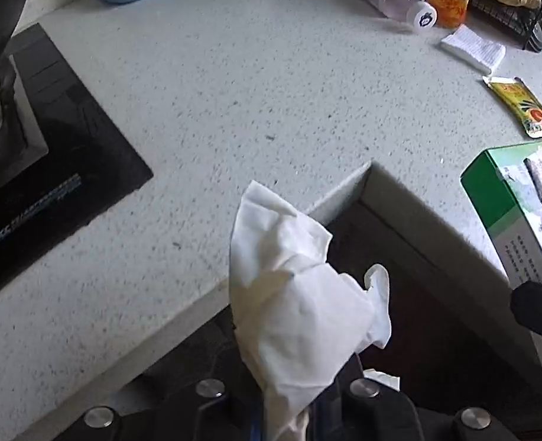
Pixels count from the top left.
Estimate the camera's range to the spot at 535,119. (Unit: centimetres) Around 31.2 centimetres.
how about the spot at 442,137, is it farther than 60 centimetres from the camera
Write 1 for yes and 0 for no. 0
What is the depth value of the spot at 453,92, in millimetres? Roughly 333 millimetres.
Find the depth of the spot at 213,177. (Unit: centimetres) Its depth is about 26.3 centimetres.
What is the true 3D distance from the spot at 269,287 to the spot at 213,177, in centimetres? Just about 18.4 centimetres.
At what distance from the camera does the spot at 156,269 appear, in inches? I'd estimate 8.8 inches.
